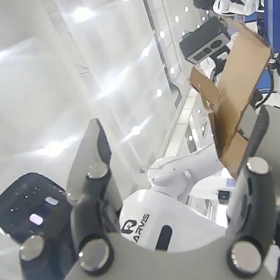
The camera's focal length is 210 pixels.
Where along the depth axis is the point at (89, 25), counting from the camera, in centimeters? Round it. 459 centimeters.
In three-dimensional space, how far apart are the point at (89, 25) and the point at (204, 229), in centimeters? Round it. The distance is about 519 centimeters.
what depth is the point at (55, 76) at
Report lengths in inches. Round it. Around 163 inches.
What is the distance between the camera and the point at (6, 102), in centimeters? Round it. The camera is 359 centimeters from the point at (6, 102).
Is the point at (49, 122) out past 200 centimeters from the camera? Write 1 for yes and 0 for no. 1
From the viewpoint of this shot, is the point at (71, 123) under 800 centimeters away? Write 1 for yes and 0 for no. 1
